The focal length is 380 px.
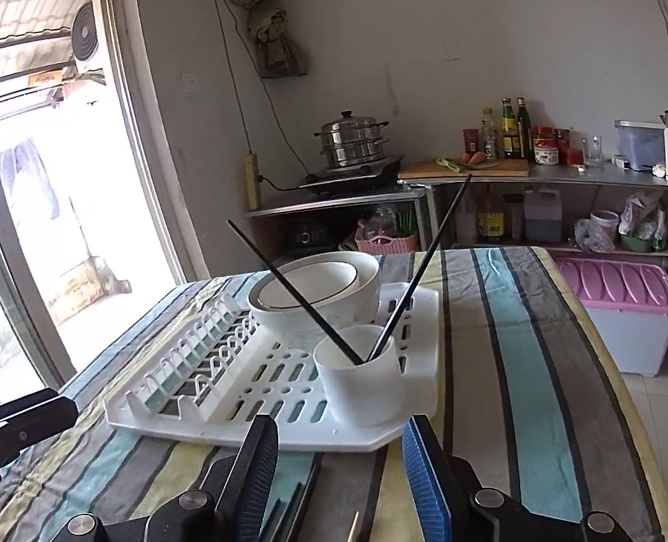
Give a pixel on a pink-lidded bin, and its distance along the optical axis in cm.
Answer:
(620, 311), 100.3 cm

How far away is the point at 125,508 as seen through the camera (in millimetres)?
254

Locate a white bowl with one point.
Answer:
[321, 292]

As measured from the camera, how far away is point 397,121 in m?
1.61

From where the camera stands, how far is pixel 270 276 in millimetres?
481

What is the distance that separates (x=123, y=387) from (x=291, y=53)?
1.69 m

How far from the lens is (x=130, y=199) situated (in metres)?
1.37

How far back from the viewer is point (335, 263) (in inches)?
18.61

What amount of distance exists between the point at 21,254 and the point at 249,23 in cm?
138.0

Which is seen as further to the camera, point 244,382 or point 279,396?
point 244,382

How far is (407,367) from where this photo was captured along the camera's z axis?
1.158 feet

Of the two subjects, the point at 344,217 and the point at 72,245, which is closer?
the point at 344,217

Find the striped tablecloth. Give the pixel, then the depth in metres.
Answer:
(527, 380), 0.313 metres

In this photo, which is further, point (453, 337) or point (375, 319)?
point (375, 319)

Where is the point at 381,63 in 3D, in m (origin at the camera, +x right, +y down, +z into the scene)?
(0.204, -0.936, 1.532)

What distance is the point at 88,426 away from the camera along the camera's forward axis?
38.2 centimetres

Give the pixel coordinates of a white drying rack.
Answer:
(191, 422)

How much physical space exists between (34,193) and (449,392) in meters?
2.91

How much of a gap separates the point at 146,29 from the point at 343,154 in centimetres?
91.1

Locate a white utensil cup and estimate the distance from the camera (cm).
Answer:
[362,377], 27.6 cm

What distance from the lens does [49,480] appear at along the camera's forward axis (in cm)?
29.5

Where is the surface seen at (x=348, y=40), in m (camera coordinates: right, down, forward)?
(0.065, -1.072, 1.537)
